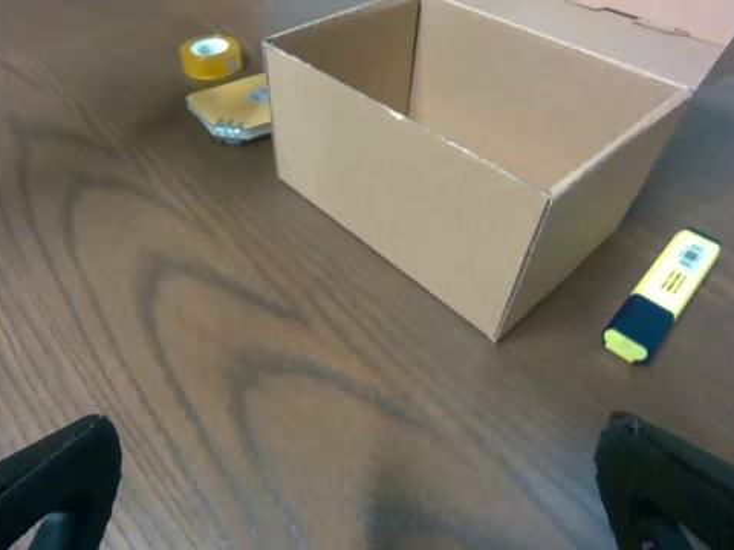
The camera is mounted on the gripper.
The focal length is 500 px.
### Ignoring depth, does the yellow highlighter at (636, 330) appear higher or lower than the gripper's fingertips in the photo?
higher

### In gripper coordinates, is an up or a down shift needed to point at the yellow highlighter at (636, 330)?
down

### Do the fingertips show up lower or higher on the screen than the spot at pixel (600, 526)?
higher

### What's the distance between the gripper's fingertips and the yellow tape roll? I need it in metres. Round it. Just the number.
0.45

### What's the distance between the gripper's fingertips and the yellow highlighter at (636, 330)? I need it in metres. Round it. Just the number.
0.22

